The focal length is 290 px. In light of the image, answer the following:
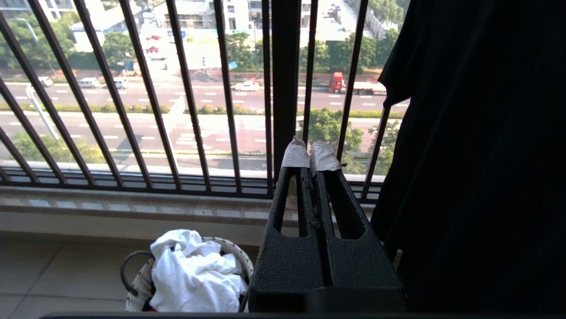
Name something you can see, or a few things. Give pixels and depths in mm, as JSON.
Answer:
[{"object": "garment", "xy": [194, 270], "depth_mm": 868}, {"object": "laundry basket", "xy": [136, 283], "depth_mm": 920}]

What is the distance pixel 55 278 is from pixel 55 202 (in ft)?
1.123

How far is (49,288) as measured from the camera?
4.060 feet

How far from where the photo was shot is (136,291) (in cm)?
90.8

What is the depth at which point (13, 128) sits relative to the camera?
1123 millimetres

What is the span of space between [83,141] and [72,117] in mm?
116

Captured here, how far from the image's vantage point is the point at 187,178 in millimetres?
1250

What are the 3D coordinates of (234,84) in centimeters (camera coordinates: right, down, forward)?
(-16.8, -24.7, 95.2)

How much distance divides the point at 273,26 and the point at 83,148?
930mm

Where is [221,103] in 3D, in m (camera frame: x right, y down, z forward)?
(-0.220, -0.195, 0.995)

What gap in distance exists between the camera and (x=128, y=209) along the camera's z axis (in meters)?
1.216

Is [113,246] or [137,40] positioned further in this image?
[113,246]

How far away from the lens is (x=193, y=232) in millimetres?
1006

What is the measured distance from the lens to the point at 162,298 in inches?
34.16

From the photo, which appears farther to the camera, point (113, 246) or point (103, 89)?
point (113, 246)

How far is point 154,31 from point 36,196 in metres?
0.987

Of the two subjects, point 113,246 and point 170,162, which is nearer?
point 170,162

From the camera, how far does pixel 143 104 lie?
1013mm
